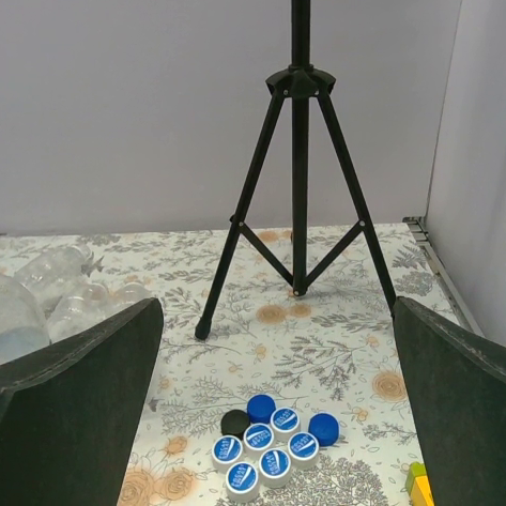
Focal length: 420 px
### I need the width of the blue cap @ (262, 404). [mm] Return JSON.
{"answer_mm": 28}

### From the camera, how far is the blue cap @ (262, 404), in mm? Return JSON.
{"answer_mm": 432}

